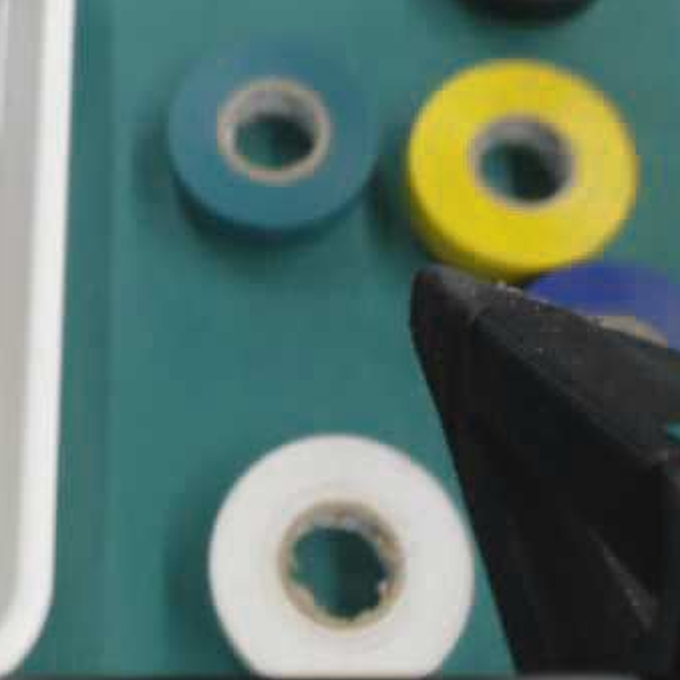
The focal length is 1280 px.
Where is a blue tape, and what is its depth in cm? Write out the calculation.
Location: (232, 196)
Edge pixels: (175, 172), (368, 108)
Apparent span = √((368 - 175)² + (172 - 108)²) = 203 px
Actual span ≈ 6.9 cm
Distance from the camera = focal length × actual span / apparent span = 1280 × 6.9 / 203 = 43.5 cm
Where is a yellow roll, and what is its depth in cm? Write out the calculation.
Location: (536, 105)
Edge pixels: (407, 170), (636, 170)
Apparent span = 636 - 407 = 229 px
Actual span ≈ 7.6 cm
Distance from the camera = focal length × actual span / apparent span = 1280 × 7.6 / 229 = 42.5 cm
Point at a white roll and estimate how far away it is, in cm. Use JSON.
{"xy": [353, 483], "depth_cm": 38.1}
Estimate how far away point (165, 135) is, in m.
0.451
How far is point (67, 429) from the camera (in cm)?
41.0
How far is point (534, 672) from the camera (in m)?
0.126
